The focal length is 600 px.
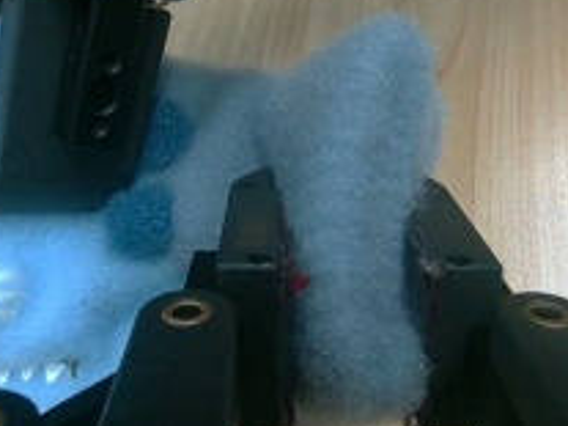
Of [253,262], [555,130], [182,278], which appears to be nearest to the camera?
[253,262]

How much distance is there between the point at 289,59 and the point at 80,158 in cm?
12.7

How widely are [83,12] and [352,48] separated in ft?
0.13

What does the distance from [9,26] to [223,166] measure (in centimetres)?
3.8

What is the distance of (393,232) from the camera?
83 mm

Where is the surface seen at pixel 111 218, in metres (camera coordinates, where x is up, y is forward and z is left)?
(-0.001, 0.092, 0.027)

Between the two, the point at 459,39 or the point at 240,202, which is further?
the point at 459,39

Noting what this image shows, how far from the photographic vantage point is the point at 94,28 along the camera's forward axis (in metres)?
0.07

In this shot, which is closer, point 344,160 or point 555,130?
point 344,160

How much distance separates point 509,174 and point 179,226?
0.362ft

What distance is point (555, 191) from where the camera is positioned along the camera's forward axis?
16.4 cm

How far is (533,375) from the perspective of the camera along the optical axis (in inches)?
2.42

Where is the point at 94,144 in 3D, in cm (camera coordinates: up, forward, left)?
(1.0, 8.3, 2.7)

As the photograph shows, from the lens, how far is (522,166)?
0.554ft

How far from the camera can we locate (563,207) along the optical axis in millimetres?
162

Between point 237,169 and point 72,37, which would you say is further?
point 237,169

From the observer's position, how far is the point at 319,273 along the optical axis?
3.12 inches

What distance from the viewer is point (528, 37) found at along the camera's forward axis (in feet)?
0.60

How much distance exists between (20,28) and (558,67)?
0.516 ft

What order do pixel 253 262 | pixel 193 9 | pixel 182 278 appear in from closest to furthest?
pixel 253 262 < pixel 182 278 < pixel 193 9

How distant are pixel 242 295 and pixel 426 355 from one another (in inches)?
0.99

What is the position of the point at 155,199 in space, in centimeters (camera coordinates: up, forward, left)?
(0.2, 9.3, 2.0)

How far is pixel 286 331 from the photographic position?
7.7 centimetres
